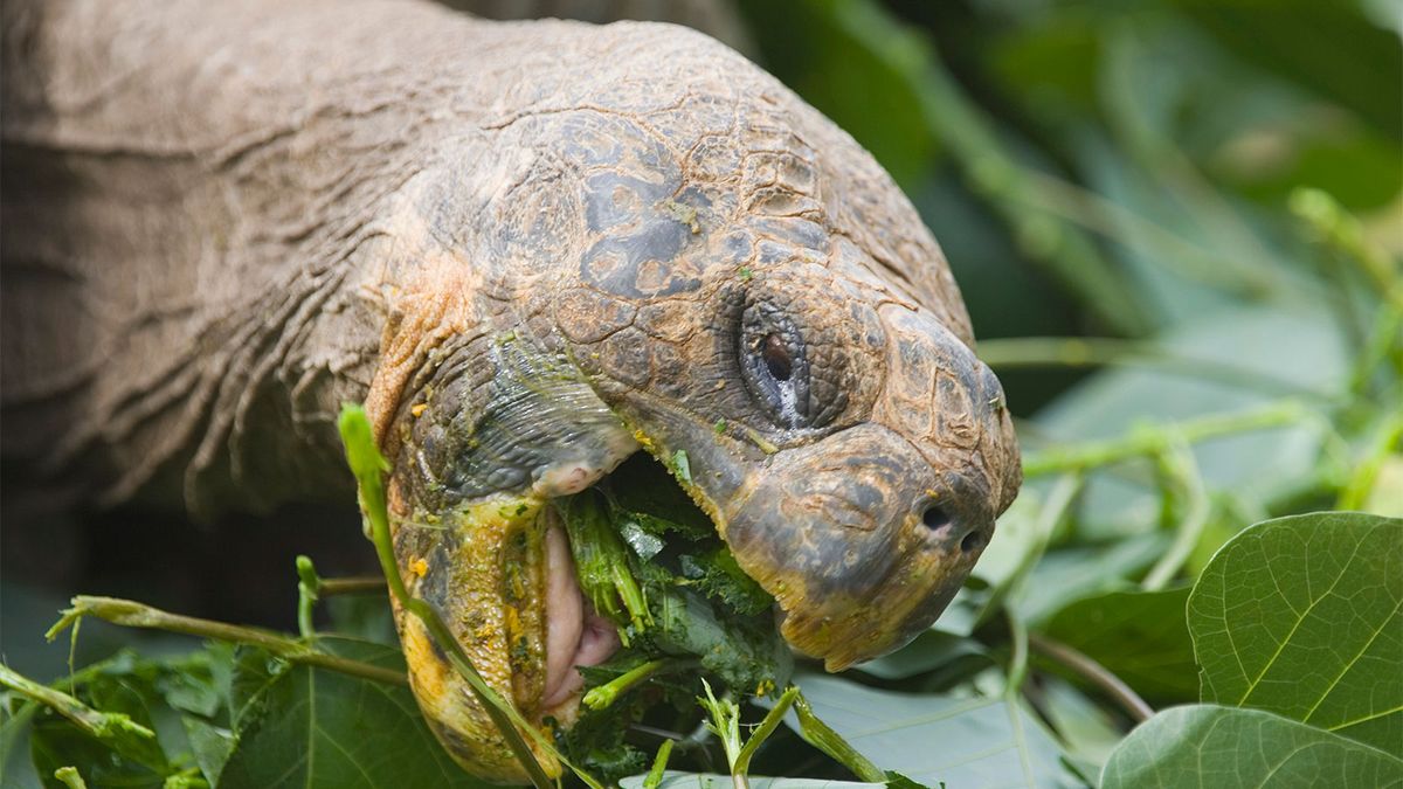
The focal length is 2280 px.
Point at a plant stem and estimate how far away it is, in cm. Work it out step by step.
Pixel: (216, 632)
Opposite edges: (73, 604), (407, 679)
Span in the image = sqrt((407 - 73)^2 + (679 - 604)^2) = 342 px
True span: about 7.8 cm
Depth = focal length * true span / span in the image = 2280 * 7.8 / 342 = 52.0 cm
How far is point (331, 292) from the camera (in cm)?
54.6
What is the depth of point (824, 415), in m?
0.473
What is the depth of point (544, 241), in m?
0.490
